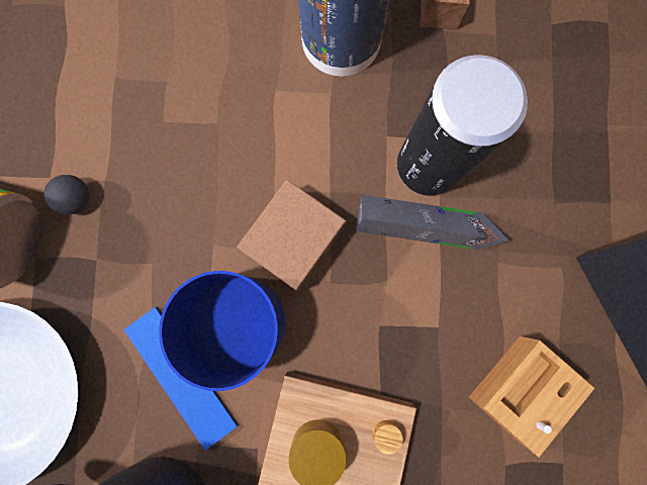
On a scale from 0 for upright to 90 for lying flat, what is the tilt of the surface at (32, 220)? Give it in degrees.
0

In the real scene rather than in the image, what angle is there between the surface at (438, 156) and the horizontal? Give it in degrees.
90

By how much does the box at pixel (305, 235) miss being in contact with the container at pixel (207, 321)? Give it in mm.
11

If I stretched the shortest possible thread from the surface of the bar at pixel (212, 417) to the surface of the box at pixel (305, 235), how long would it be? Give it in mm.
84

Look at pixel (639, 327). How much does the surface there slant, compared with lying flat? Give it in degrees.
70

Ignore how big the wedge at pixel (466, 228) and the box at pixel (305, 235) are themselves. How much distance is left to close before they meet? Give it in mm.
10

